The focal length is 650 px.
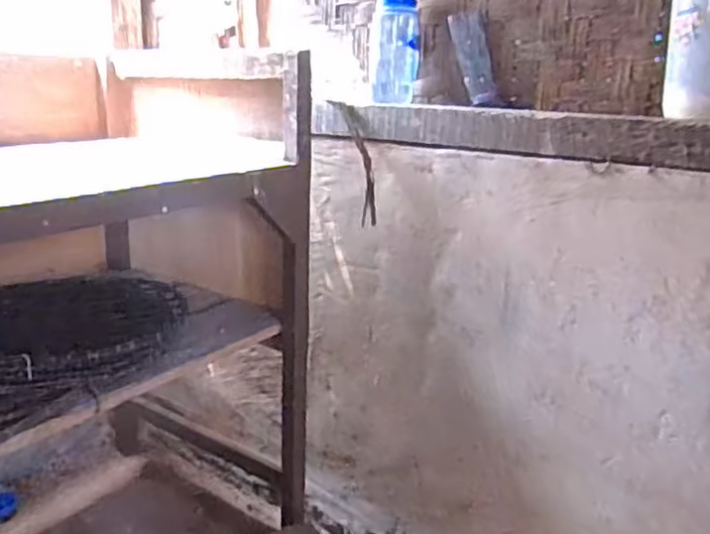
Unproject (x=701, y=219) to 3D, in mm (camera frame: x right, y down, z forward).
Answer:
(432, -60, 834)

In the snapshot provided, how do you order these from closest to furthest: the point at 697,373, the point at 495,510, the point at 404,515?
the point at 697,373 → the point at 495,510 → the point at 404,515

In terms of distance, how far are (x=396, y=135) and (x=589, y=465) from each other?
57.6cm

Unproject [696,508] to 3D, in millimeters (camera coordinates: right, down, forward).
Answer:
(453, 320, 907)

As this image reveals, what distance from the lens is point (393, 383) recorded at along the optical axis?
118.0 cm

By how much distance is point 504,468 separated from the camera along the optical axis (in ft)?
3.49

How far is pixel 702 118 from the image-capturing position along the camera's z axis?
0.82 meters

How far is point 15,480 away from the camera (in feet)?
4.61

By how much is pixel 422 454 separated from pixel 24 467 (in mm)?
893

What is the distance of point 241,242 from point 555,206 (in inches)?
23.21

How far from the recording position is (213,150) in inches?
42.33

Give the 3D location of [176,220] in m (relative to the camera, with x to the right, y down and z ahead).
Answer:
(-0.374, -0.097, 1.344)

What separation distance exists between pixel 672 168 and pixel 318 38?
714mm

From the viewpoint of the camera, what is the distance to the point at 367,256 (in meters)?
1.15

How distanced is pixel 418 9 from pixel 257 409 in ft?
2.80

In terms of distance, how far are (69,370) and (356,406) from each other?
21.39 inches

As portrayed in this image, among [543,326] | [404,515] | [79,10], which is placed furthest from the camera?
[79,10]

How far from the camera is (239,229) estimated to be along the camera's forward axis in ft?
4.04

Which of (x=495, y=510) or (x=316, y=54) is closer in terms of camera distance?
(x=495, y=510)

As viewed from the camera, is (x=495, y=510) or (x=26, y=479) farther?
(x=26, y=479)

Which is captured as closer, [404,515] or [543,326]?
[543,326]

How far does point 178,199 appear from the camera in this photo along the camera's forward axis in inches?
49.94

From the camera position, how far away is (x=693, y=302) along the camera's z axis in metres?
0.86
